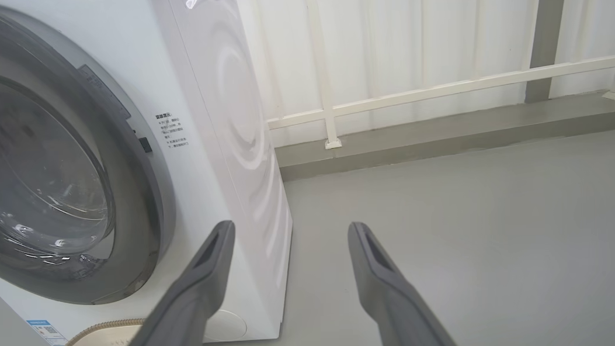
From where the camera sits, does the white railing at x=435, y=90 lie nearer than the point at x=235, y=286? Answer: No
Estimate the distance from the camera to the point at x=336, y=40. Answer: 1.227 m
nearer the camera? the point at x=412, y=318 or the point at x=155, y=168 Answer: The point at x=412, y=318
